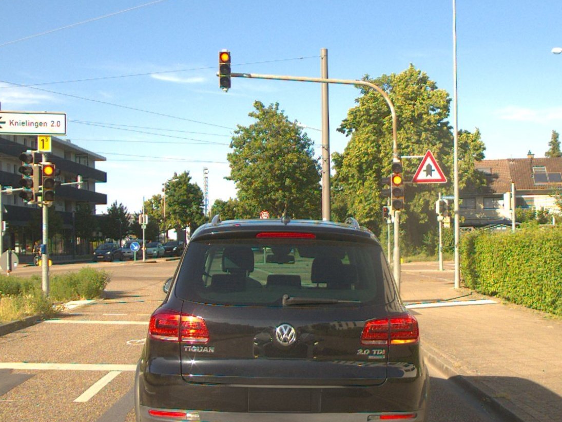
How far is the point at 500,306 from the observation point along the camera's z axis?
1781 cm

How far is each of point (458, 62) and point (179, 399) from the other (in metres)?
20.5

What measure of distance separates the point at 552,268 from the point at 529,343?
4.21 meters

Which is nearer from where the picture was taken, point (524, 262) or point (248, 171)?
point (524, 262)

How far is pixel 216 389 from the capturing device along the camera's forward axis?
460 centimetres

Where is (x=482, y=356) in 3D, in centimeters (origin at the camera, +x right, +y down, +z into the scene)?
(254, 175, 1038)

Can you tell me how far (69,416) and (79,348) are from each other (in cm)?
464

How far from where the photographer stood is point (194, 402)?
461cm

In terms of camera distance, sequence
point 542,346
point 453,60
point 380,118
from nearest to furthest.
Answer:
1. point 542,346
2. point 453,60
3. point 380,118

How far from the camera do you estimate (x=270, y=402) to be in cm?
466

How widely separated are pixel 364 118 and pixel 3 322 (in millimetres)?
40105

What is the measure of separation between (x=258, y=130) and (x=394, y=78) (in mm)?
18977

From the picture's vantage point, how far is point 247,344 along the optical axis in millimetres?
4645

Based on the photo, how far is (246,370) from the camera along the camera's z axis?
15.0 ft

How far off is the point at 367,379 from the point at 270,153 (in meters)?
63.0

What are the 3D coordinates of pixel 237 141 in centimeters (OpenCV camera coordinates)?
(-355, -547, 6864)

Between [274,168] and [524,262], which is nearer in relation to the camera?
[524,262]

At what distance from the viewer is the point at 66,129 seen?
19.6 m

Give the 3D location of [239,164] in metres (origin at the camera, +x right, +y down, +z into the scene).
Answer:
(-3.53, -3.73, 70.47)

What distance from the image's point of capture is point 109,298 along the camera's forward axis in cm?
2200

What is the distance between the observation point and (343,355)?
4.66m

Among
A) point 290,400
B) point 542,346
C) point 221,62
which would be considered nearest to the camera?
point 290,400

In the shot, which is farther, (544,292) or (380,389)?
(544,292)
